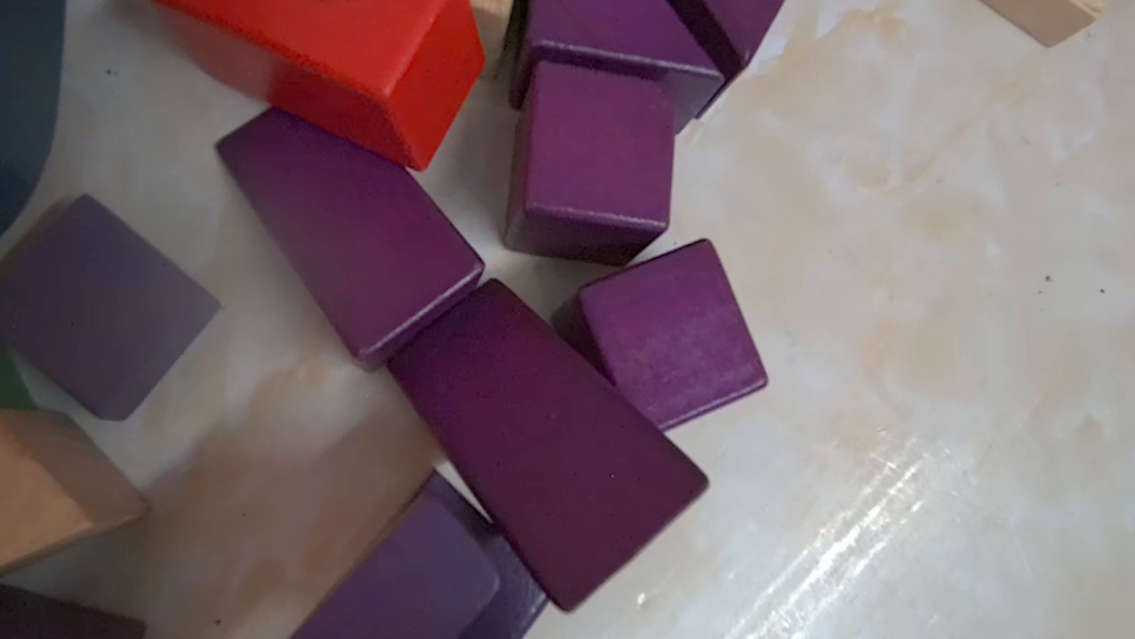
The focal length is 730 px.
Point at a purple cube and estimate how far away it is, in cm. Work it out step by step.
Position in the image: (92, 306)
Edges: (22, 247), (168, 368)
Apparent size = sqrt((168 - 22)**2 + (368 - 247)**2) = 190 px
Actual size ~ 3.5 cm
Depth = focal length * actual size / apparent size = 730 * 3.5 / 190 = 13.4 cm
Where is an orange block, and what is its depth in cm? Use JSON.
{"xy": [372, 63], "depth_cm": 12.6}
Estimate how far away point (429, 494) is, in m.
0.127
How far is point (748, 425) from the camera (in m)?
0.166
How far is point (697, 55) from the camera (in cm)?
14.6
